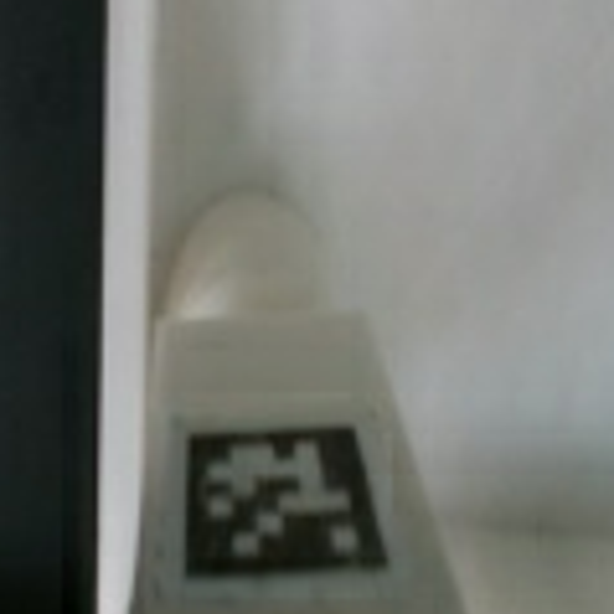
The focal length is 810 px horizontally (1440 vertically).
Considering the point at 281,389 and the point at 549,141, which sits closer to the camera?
the point at 281,389

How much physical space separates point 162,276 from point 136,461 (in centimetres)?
2.8

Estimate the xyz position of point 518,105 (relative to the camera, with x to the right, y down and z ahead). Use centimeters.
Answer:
(3.8, -2.0, 15.4)

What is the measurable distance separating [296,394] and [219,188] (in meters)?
0.06

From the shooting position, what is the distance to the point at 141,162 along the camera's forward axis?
0.12 metres

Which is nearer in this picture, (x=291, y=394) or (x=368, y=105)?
(x=291, y=394)

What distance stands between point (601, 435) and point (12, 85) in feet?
0.39

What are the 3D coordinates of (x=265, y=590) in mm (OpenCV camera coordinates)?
(-4, 14, 73)

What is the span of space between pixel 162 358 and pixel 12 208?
0.06 meters

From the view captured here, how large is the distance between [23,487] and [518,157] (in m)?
0.10

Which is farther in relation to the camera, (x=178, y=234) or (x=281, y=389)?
(x=178, y=234)

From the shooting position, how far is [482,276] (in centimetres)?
15.9

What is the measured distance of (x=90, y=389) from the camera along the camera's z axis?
0.16m

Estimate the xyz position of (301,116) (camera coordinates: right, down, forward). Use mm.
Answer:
(-1, -19, 149)

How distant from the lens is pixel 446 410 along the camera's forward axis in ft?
0.54

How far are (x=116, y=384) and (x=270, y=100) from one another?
0.139 ft

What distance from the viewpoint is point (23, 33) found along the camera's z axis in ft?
0.47

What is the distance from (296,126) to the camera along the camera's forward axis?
14.9cm

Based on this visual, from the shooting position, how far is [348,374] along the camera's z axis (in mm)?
98

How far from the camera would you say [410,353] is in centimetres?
16.1

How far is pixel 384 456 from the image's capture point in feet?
0.29
